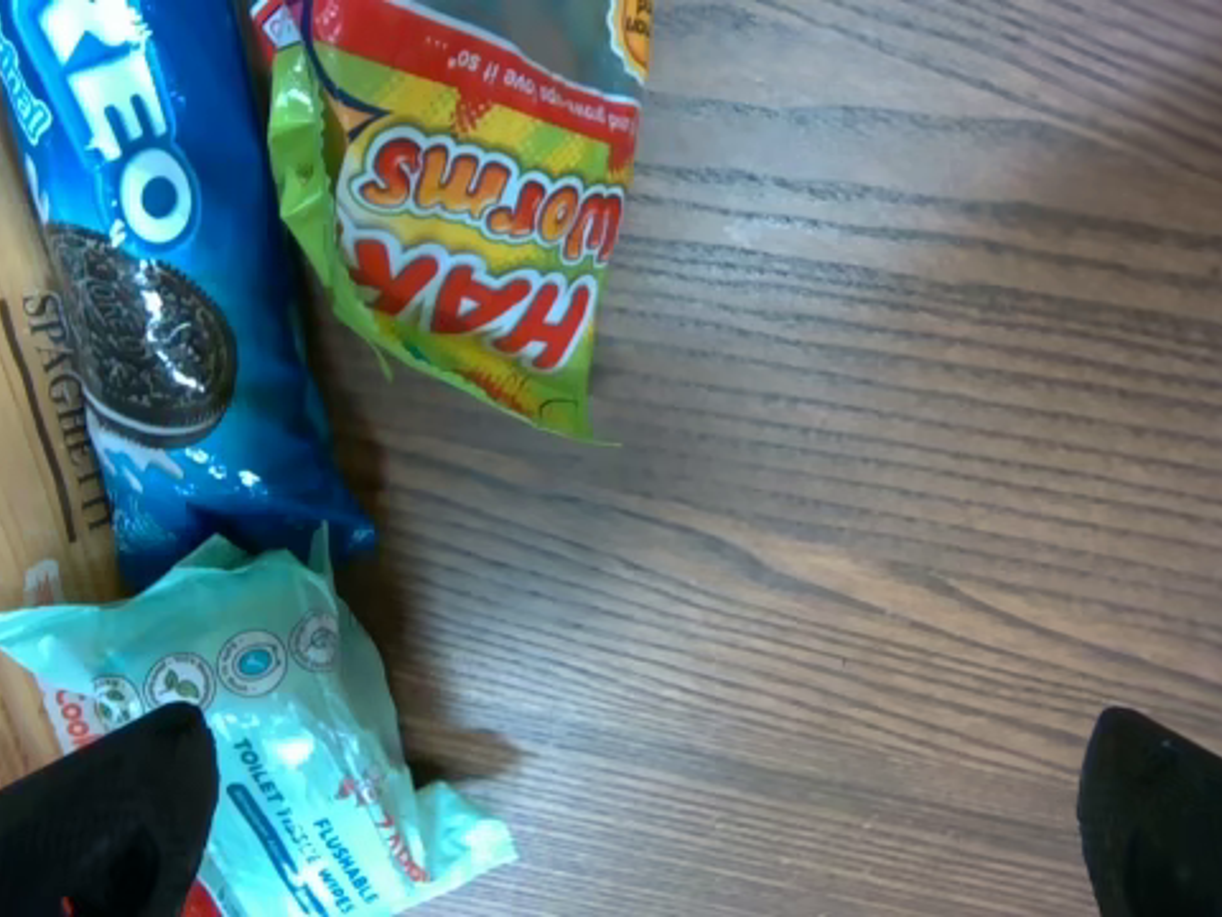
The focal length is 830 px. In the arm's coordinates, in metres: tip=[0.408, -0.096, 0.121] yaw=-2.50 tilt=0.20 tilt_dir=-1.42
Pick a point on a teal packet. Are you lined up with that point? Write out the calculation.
Teal packet: at (240, 640)
Where the gripper would land: (588, 454)
Gap right in the picture ≈ -0.077 m
Gap up in the picture ≈ -0.028 m
Picture right, in the arm's axes = (cos(yaw), sin(yaw)) = (cos(-2.50), sin(-2.50)) = (-0.801, -0.598)
Picture up, in the arm's axes = (-sin(yaw), cos(yaw)) = (0.598, -0.801)
Move = gap right × picture right + gap up × picture up = -0.077 × (-0.801, -0.598) + (-0.028) × (0.598, -0.801) = (0.045, 0.068) m
New position = tip + move = (0.408, -0.096) + (0.045, 0.068) = (0.453, -0.028) m
Distance to move = √(0.045² + 0.068²) = 0.082 m
Lined up (within 0.02 m)? 0.082 ≥ 0.02, so no
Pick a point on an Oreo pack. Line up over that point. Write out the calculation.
Oreo pack: at (120, 75)
Where the gripper would land: (588, 454)
Gap right in the picture ≈ -0.087 m
Gap up in the picture ≈ 0.085 m
Picture right, in the arm's axes = (cos(yaw), sin(yaw)) = (cos(-2.50), sin(-2.50)) = (-0.801, -0.598)
Picture up, in the arm's axes = (-sin(yaw), cos(yaw)) = (0.598, -0.801)
Move = gap right × picture right + gap up × picture up = -0.087 × (-0.801, -0.598) + 0.085 × (0.598, -0.801) = (0.121, -0.016) m
New position = tip + move = (0.408, -0.096) + (0.121, -0.016) = (0.529, -0.112) m
Distance to move = √(0.121² + (-0.016)²) = 0.122 m
Lined up already (within 0.02 m)? 0.122 ≥ 0.02, so no
